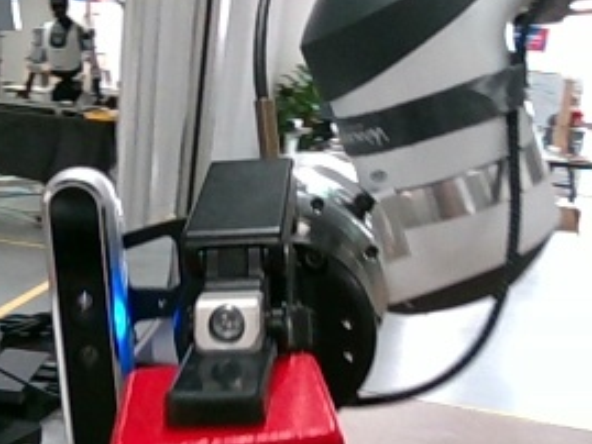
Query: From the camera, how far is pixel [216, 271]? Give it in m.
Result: 0.312 meters.
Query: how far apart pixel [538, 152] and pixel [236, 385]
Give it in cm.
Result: 24.9 centimeters.
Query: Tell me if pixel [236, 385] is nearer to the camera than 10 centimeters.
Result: No.
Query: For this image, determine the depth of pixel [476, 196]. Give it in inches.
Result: 16.6 inches.
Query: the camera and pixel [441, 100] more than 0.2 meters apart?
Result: Yes.
